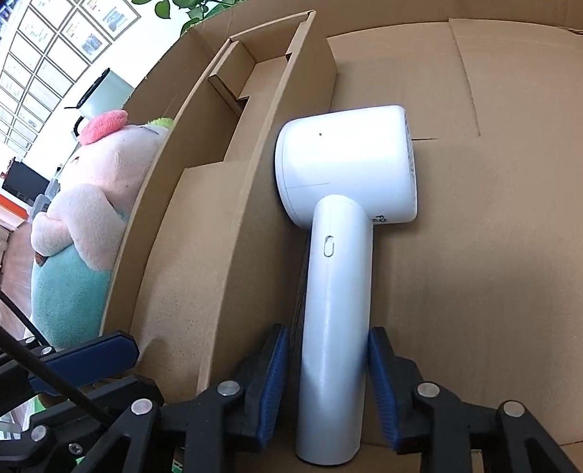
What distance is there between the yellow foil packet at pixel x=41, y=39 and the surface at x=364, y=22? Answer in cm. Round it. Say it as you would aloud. Yellow foil packet not found
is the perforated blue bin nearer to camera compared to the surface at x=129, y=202 Can't see any perforated blue bin
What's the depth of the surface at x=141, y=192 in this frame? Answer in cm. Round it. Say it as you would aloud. Fifteen centimetres
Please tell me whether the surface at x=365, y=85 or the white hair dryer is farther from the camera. The surface at x=365, y=85
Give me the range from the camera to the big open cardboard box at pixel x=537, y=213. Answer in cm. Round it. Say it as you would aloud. Eleven centimetres
